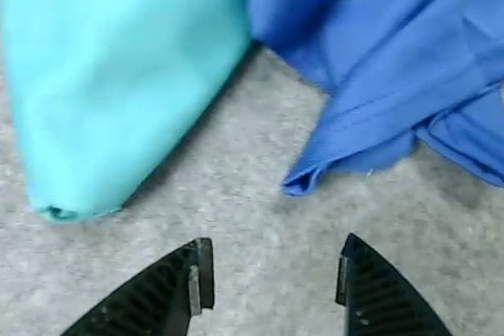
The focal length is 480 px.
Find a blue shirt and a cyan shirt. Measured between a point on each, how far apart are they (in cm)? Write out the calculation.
Blue shirt: at (400, 44), depth ≈ 17.5 cm
Cyan shirt: at (109, 65), depth ≈ 16.9 cm
Offset across the image ≈ 10.6 cm
Depth offset = 17.5 − 16.9 = 0.6 cm
Total distance = √(offset across the image² + depth offset²) = √(10.6² + 0.6²) = 10.6 cm
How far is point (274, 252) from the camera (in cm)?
21.4
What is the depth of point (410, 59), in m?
0.178
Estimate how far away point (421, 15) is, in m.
0.175
